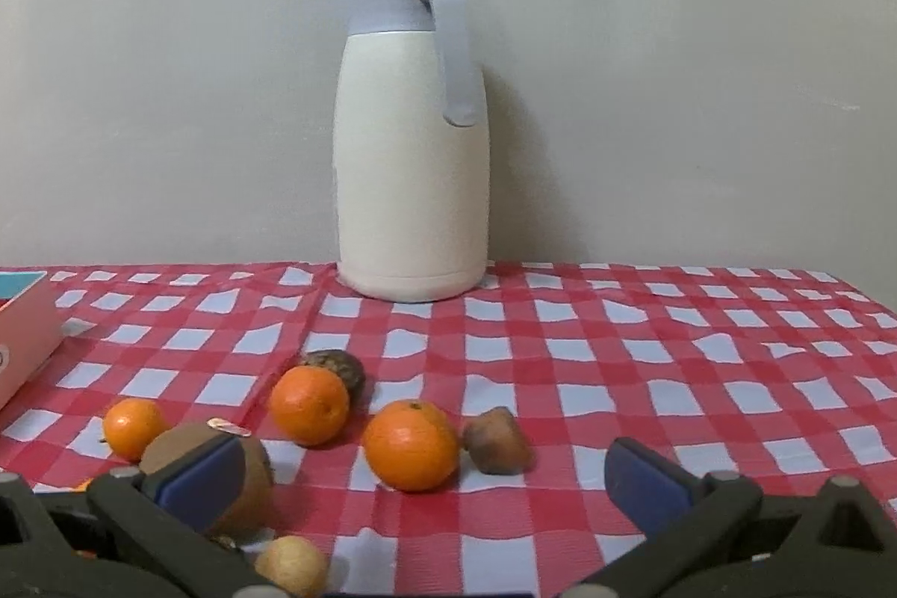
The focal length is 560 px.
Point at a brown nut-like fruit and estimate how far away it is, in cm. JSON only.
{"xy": [497, 445], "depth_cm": 24.1}
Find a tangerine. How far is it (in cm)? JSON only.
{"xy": [311, 401], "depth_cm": 25.8}
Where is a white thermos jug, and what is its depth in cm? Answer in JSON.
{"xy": [410, 111], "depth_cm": 38.3}
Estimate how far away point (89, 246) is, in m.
0.578
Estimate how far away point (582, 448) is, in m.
0.266
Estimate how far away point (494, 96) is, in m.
0.503
